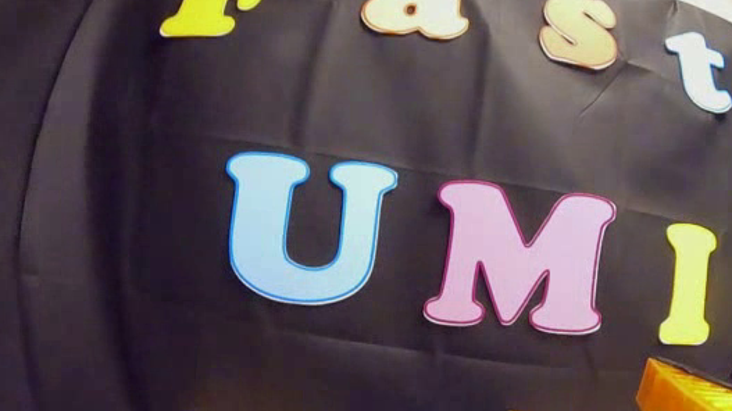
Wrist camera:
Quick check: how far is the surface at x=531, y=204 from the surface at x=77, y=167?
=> roughly 947mm
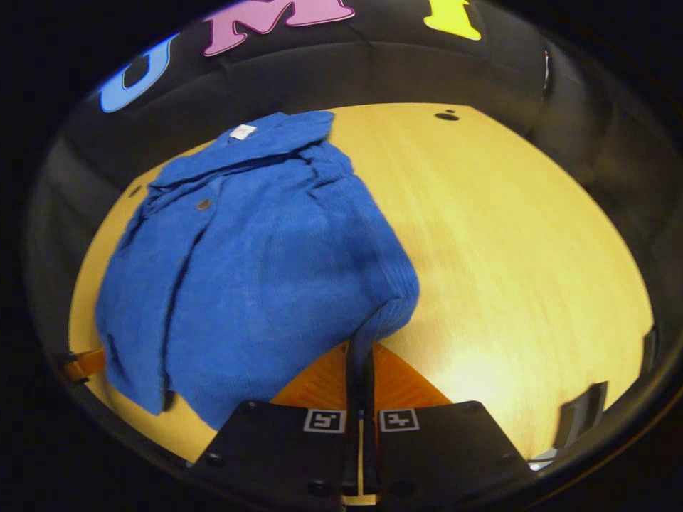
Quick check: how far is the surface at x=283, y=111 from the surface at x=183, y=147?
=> roughly 344mm
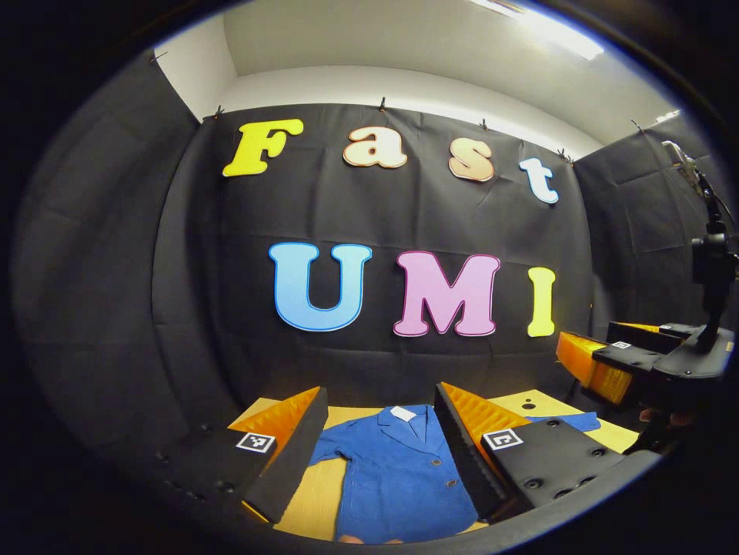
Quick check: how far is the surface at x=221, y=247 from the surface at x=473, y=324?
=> roughly 936mm
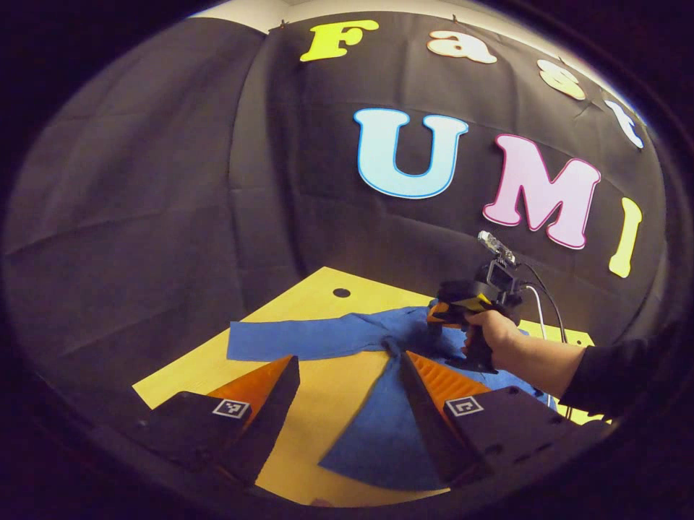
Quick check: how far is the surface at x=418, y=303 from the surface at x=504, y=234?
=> roughly 350mm
